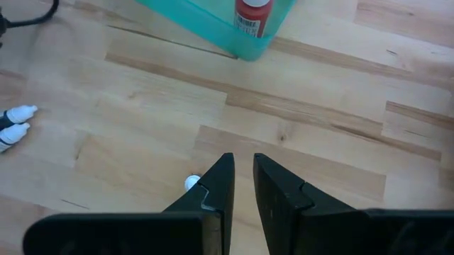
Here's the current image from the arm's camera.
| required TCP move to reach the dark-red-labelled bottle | Right by 1.2 centimeters; up by 8.0 centimeters; forward by 12.8 centimeters |
